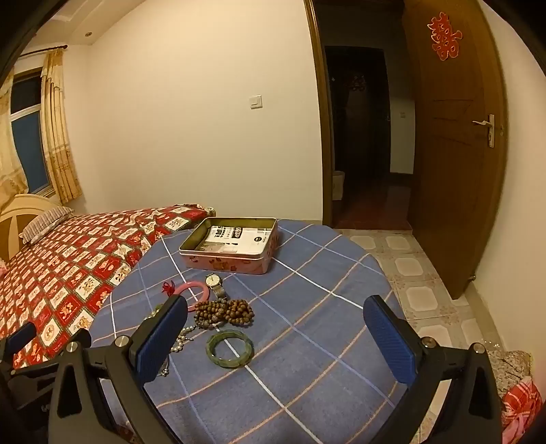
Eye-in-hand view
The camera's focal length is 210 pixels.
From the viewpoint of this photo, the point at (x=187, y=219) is 70 centimeters away.
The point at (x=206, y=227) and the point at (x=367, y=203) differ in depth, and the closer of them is the point at (x=206, y=227).
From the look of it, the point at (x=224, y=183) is 162 centimeters from the camera.
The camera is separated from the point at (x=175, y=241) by 54 centimeters.
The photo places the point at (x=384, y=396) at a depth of 17 centimeters.
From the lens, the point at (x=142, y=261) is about 47 centimeters away.
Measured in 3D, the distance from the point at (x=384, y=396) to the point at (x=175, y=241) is 58 centimeters.
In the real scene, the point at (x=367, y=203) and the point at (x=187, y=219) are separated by 196 centimeters, point to point.
